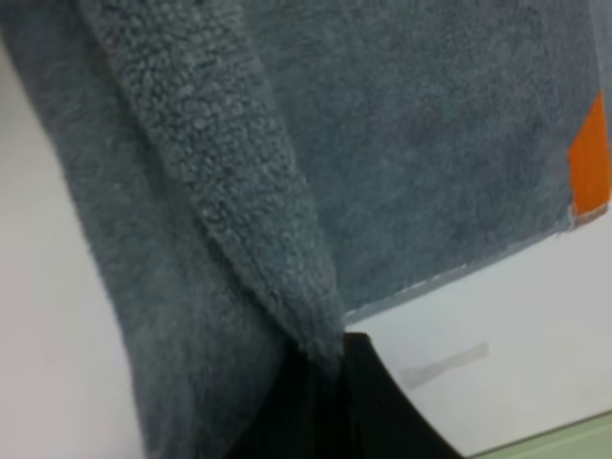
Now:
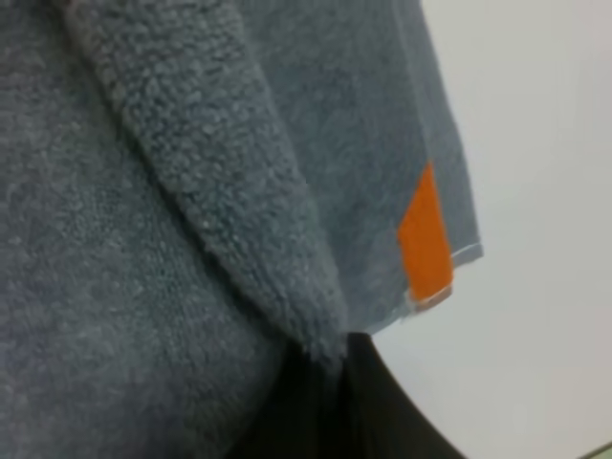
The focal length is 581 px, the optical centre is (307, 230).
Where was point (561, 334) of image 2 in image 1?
out of view
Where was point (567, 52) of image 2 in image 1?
out of view
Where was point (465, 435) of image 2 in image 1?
[594, 344]
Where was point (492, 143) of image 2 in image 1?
out of view
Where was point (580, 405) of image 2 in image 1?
out of view
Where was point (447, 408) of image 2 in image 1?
[581, 318]
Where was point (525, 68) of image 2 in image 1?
out of view
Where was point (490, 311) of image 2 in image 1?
out of view
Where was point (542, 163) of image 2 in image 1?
out of view
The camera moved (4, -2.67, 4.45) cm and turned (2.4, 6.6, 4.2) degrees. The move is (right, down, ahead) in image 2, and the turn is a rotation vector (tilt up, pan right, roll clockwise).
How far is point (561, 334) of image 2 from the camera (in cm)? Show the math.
Same point in image 1: out of view, so can't triangulate
Depth by eye ≈ 23.6 cm
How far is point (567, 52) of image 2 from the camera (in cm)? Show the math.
Same point in image 1: out of view, so can't triangulate
Depth by eye ≈ 20.4 cm
